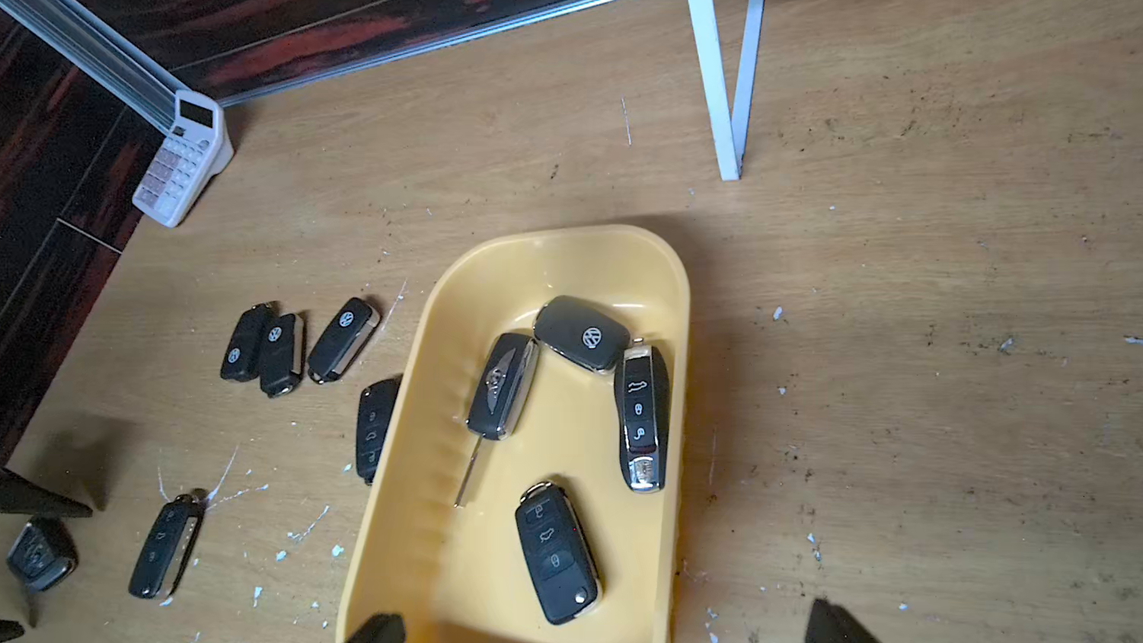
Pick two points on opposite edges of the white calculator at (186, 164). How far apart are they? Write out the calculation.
True size ≈ 14.8 cm
Endpoints: (162, 224), (213, 101)
Apparent size = √((213 − 162)² + (224 − 101)²) = 133 px
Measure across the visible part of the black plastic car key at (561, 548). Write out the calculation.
True size ≈ 3.5 cm
Endpoints: (525, 562), (586, 540)
Apparent size = √((586 − 525)² + (562 − 540)²) = 65 px
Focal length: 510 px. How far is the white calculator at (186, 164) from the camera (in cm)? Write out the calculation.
Distance = focal length × true size ÷ apparent size = 510 × 14.8 ÷ 133 = 56.8 cm
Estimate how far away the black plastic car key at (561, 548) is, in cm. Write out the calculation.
Distance = focal length × true size ÷ apparent size = 510 × 3.5 ÷ 65 = 27.5 cm
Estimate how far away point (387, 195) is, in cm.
48.9
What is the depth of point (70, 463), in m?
0.493
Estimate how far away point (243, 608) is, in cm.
35.6
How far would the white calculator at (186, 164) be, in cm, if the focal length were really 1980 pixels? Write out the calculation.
Distance = focal length × true size ÷ apparent size = 1980 × 14.8 ÷ 133 = 220.3 cm
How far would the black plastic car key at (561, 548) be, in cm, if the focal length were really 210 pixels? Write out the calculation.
Distance = focal length × true size ÷ apparent size = 210 × 3.5 ÷ 65 = 11.3 cm
